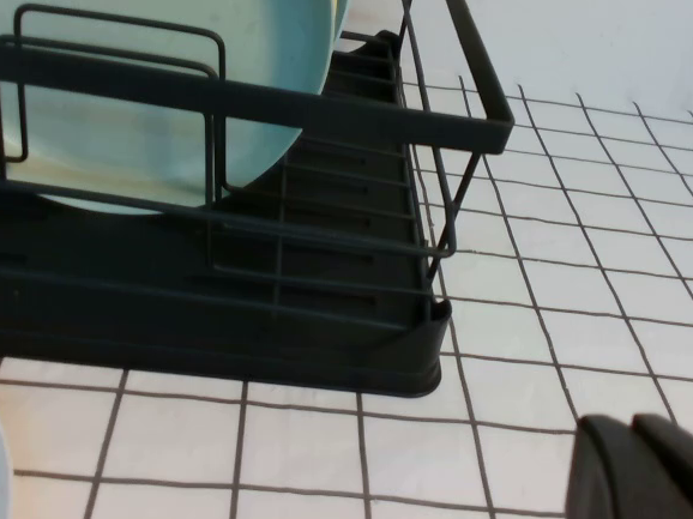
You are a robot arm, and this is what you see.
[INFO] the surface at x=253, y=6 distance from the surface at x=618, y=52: 38.2 cm.
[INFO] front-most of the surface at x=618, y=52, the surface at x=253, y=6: The surface at x=253, y=6.
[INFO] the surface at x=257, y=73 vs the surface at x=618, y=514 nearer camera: The surface at x=618, y=514.
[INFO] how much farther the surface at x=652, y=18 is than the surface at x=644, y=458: 46.3 cm.
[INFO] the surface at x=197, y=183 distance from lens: 33.1 cm.
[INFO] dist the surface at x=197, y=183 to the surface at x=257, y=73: 5.9 cm.
